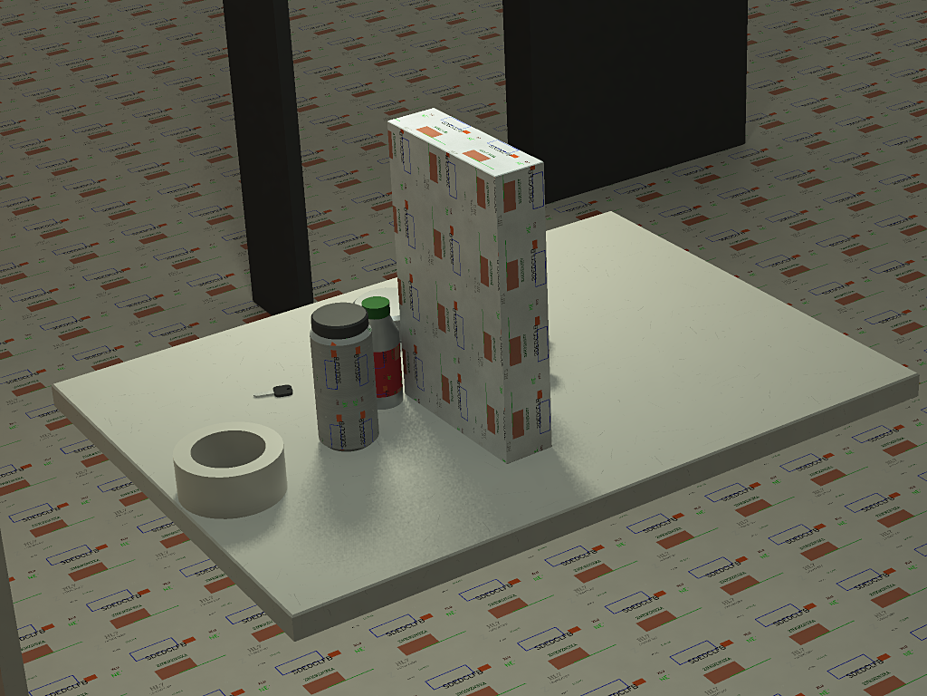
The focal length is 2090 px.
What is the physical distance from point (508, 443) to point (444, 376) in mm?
116

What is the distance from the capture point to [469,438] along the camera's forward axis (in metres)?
2.194

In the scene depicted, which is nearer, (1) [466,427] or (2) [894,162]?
(1) [466,427]

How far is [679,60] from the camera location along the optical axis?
495.0cm

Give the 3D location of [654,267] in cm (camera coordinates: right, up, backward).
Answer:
(23.2, 9.8, -254.7)

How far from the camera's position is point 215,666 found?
331.7 centimetres

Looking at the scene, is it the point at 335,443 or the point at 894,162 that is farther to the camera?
the point at 894,162

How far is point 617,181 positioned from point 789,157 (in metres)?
0.442

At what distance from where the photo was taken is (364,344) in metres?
2.131

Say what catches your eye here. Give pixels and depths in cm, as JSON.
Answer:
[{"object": "key", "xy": [276, 391], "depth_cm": 229.9}]

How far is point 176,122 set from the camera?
5480mm

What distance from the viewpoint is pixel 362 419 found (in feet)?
7.097

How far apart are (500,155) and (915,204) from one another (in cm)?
293.6

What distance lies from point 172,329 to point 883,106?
2.029m

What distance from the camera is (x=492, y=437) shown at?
2.152 m

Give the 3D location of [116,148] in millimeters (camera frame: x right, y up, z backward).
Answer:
(-887, 510, -5338)

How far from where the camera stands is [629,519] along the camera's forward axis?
365.0cm
